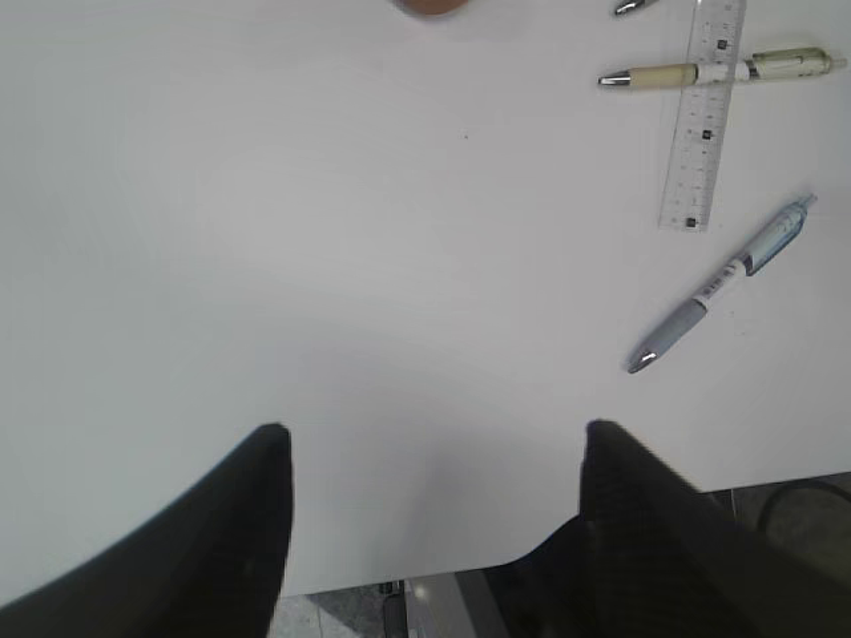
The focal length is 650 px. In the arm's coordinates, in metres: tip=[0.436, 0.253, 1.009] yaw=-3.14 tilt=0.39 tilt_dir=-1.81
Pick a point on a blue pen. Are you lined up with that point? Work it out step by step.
Blue pen: pixel (787, 222)
Going straight down, the gripper lands at: (389, 357)
Gap right in the picture ≈ 0.226 m
Gap up in the picture ≈ 0.079 m
Picture right, in the arm's axes = (cos(yaw), sin(yaw)) = (cos(-3.14), sin(-3.14)) = (-1.000, -0.002)
Picture up, in the arm's axes = (-sin(yaw), cos(yaw)) = (0.002, -1.000)
Move = gap right × picture right + gap up × picture up = 0.226 × (-1.000, -0.002) + 0.079 × (0.002, -1.000) = (-0.226, -0.079) m
New position = tip + move = (0.436, 0.253) + (-0.226, -0.079) = (0.210, 0.174) m
Distance to move = √((-0.226)² + (-0.079)²) = 0.239 m
Lined up (within 0.02 m)? 0.239 ≥ 0.02, so no
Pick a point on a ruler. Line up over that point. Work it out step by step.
Ruler: pixel (716, 23)
Going straight down, the gripper lands at: (389, 357)
Gap right in the picture ≈ 0.184 m
Gap up in the picture ≈ 0.192 m
Picture right, in the arm's axes = (cos(yaw), sin(yaw)) = (cos(-3.14), sin(-3.14)) = (-1.000, -0.002)
Picture up, in the arm's axes = (-sin(yaw), cos(yaw)) = (0.002, -1.000)
Move = gap right × picture right + gap up × picture up = 0.184 × (-1.000, -0.002) + 0.192 × (0.002, -1.000) = (-0.184, -0.192) m
New position = tip + move = (0.436, 0.253) + (-0.184, -0.192) = (0.252, 0.061) m
Distance to move = √((-0.184)² + (-0.192)²) = 0.266 m
Lined up before the move (within 0.02 m)? 0.266 ≥ 0.02, so no
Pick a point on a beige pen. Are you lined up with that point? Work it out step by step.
Beige pen: pixel (793, 63)
Going straight down, the gripper lands at: (389, 357)
Gap right in the picture ≈ 0.228 m
Gap up in the picture ≈ 0.170 m
Picture right, in the arm's axes = (cos(yaw), sin(yaw)) = (cos(-3.14), sin(-3.14)) = (-1.000, -0.002)
Picture up, in the arm's axes = (-sin(yaw), cos(yaw)) = (0.002, -1.000)
Move = gap right × picture right + gap up × picture up = 0.228 × (-1.000, -0.002) + 0.170 × (0.002, -1.000) = (-0.228, -0.170) m
New position = tip + move = (0.436, 0.253) + (-0.228, -0.170) = (0.208, 0.083) m
Distance to move = √((-0.228)² + (-0.170)²) = 0.284 m
Lined up (within 0.02 m)? 0.284 ≥ 0.02, so no
